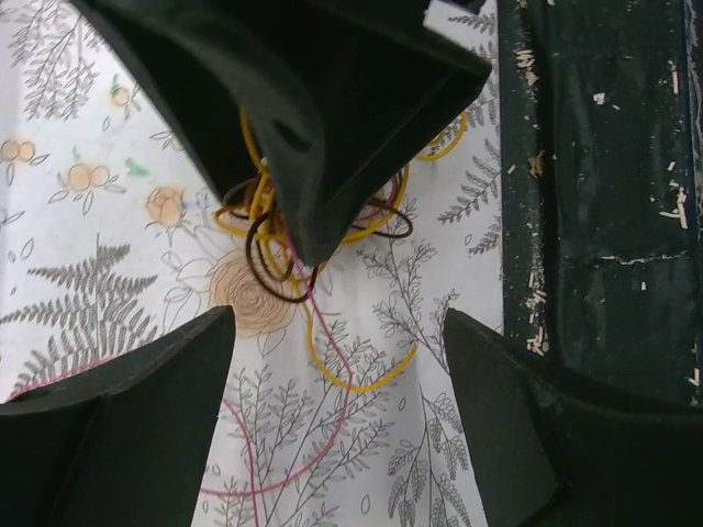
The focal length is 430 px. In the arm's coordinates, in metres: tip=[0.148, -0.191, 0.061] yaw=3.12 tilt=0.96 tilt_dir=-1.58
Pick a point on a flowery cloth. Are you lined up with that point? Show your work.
Flowery cloth: at (108, 208)
Where the gripper would land if it went straight down: (342, 315)
Offset right in the image ≈ -0.110 m
Offset up in the image ≈ 0.050 m
Image right, in the arm's axes = (cos(yaw), sin(yaw)) = (cos(3.12), sin(3.12)) = (-1.000, 0.022)
Image up, in the arm's axes = (-sin(yaw), cos(yaw)) = (-0.022, -1.000)
Move = offset right × image right + offset up × image up = -0.110 × (-1.000, 0.022) + 0.050 × (-0.022, -1.000) = (0.109, -0.052) m
New position = tip + move = (0.148, -0.191) + (0.109, -0.052) = (0.257, -0.243) m
Distance to move = √(0.109² + (-0.052)²) = 0.121 m
Lined up (within 0.02 m)? 0.121 ≥ 0.02, so no
